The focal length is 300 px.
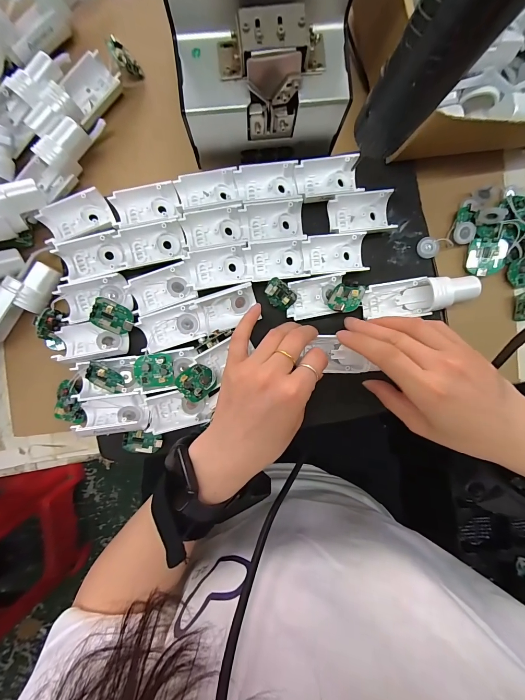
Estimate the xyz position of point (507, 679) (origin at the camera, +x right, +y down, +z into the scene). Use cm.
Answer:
(13.4, 18.1, 16.6)

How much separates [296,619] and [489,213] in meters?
0.36

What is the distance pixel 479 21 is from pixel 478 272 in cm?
22.4

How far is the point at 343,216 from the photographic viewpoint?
0.28m

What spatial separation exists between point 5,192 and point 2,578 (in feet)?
4.41

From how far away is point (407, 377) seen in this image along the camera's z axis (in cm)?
21.2

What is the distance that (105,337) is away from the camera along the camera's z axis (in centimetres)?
27.7

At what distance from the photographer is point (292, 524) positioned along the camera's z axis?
280 millimetres

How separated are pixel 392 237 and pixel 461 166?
0.10 metres

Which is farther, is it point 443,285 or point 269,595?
point 443,285

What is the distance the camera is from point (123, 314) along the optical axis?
0.26 m

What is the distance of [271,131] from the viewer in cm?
24.5

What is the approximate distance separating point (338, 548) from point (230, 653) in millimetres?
118

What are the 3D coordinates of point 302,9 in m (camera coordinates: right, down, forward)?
(0.026, -0.221, 0.196)

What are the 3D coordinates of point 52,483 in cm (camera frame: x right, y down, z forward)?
(-60.3, 38.4, 86.6)

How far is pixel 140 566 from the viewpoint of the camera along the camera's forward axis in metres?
0.27

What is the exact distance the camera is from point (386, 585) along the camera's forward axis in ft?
0.71

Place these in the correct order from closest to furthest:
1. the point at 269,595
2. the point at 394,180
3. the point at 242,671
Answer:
the point at 242,671 < the point at 269,595 < the point at 394,180

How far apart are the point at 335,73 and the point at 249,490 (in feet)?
1.10

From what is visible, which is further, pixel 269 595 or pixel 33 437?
pixel 33 437

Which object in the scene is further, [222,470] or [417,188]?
[417,188]

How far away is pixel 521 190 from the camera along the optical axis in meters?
0.30

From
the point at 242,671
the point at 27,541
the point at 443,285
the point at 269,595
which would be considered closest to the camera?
the point at 242,671
